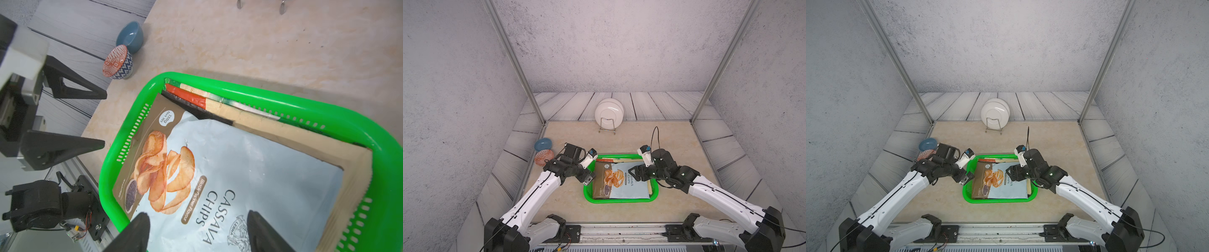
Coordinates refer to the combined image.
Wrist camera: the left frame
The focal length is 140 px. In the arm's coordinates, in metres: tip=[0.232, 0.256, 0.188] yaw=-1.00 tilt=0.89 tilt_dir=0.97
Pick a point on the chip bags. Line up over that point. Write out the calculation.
Chip bags: pixel (218, 109)
Spot straight below the gripper: (225, 204)
Offset right in the picture ≈ -0.009 m
Offset up in the picture ≈ 0.115 m
Picture right, in the arm's axes = (cos(yaw), sin(yaw)) = (cos(-1.00), sin(-1.00)) = (0.540, -0.841)
Picture up, in the arm's axes = (-sin(yaw), cos(yaw)) = (0.841, 0.540)
Move = offset right * picture right + offset up * picture up = -0.009 * (0.540, -0.841) + 0.115 * (0.841, 0.540) = (0.092, 0.070) m
Target = tip + move = (0.232, 0.256) + (0.092, 0.070) = (0.324, 0.326) m
Length of the move = sqrt(0.092^2 + 0.070^2) = 0.116 m
Lined up already (within 0.02 m)? 0.116 >= 0.02, so no
